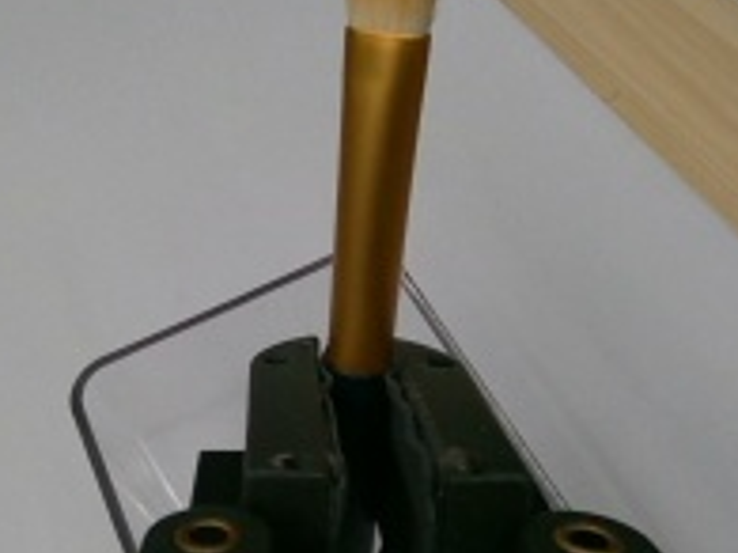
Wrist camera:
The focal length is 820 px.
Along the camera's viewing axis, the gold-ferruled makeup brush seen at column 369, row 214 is 9 centimeters out.
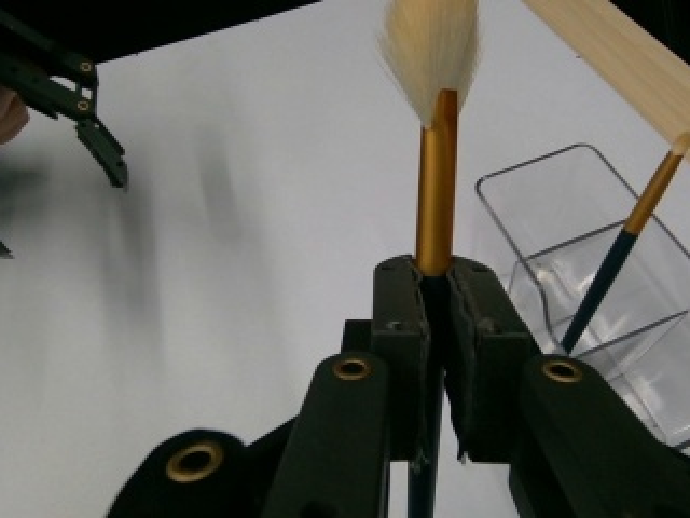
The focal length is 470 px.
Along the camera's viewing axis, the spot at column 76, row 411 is 29 centimeters out.
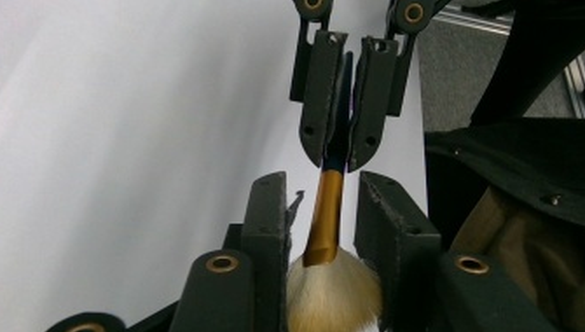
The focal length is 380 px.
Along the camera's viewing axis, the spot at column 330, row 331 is 8 centimeters out.
